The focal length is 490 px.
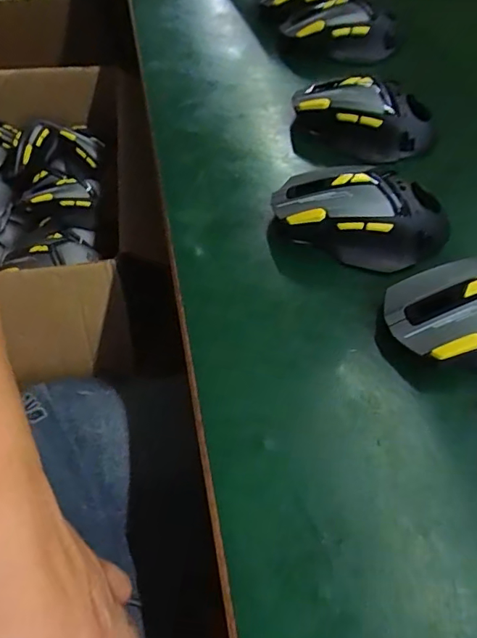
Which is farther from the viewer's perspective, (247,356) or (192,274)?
(192,274)

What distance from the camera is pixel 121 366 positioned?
52.0 centimetres

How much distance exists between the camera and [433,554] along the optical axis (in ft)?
0.75

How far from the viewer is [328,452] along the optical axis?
0.844 ft

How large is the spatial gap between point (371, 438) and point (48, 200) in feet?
1.56

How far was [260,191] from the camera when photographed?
14.30 inches

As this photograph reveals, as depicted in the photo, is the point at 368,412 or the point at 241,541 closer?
the point at 241,541

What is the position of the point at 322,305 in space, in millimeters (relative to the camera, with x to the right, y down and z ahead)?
(52, -8, 305)

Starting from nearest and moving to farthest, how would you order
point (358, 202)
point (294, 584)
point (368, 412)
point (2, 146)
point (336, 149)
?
point (294, 584) → point (368, 412) → point (358, 202) → point (336, 149) → point (2, 146)

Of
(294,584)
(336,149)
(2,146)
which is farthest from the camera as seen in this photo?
(2,146)

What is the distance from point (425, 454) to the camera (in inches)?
10.17

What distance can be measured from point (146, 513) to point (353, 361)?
245mm

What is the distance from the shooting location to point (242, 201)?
0.36 meters

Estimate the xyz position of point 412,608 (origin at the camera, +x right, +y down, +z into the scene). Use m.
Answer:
(0.076, 0.126, 0.214)

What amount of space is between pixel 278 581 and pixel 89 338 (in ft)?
1.15

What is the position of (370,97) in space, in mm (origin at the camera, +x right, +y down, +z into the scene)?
(98, -165, 366)

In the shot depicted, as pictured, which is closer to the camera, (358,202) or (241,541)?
(241,541)

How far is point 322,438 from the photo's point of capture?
0.26 meters

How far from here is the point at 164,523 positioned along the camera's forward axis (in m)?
0.41

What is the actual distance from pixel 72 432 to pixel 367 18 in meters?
0.43

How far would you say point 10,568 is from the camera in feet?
0.65

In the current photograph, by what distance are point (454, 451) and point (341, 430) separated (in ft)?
0.20

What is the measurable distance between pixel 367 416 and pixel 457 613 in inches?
3.78
